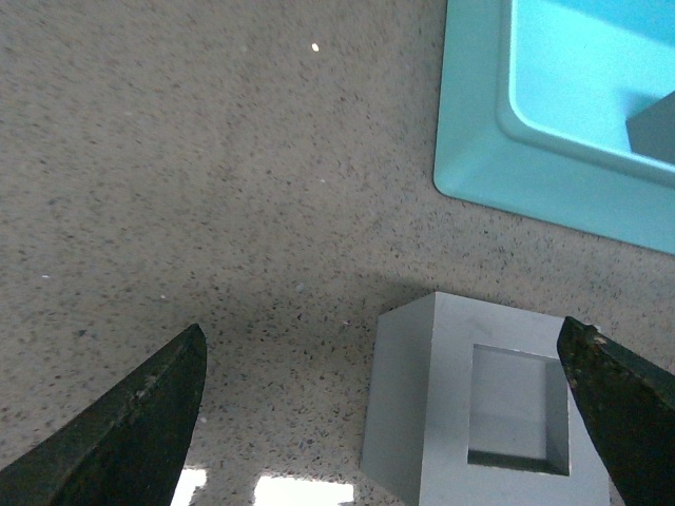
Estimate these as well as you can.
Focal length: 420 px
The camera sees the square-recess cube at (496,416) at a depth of 19.6 cm.
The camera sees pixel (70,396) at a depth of 21.4 cm.
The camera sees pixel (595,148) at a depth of 20.4 cm.
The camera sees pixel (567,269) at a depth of 30.9 cm.
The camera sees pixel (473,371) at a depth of 19.8 cm.
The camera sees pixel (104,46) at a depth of 27.2 cm.
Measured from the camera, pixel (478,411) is 19.4 cm away.
